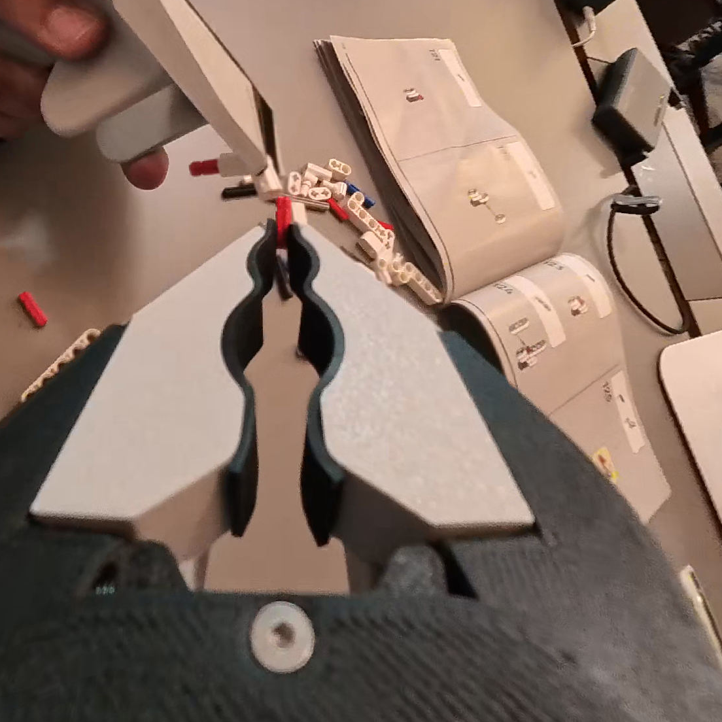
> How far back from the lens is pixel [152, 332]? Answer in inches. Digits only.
3.5
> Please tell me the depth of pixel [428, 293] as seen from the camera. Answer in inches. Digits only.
12.4
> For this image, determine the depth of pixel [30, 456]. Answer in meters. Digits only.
0.069
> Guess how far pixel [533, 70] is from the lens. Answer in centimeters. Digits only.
45.8
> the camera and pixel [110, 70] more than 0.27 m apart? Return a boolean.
False
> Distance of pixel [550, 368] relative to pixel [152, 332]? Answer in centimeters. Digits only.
29.0
